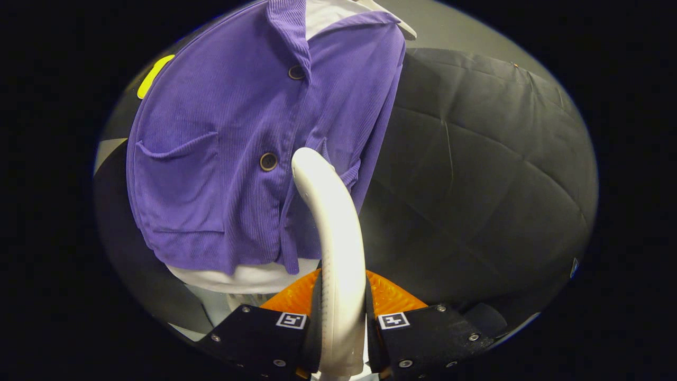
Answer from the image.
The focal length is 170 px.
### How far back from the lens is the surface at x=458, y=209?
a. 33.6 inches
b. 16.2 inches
b. 16.2 inches

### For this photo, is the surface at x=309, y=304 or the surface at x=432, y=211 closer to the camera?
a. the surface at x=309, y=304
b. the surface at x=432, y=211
a. the surface at x=309, y=304

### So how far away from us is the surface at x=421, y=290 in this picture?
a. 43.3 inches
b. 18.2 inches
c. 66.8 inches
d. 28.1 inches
b. 18.2 inches

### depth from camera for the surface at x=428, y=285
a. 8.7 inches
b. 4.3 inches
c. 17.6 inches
c. 17.6 inches

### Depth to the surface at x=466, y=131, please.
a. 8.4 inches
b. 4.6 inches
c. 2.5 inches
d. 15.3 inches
d. 15.3 inches

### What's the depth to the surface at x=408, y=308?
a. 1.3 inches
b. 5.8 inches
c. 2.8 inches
c. 2.8 inches

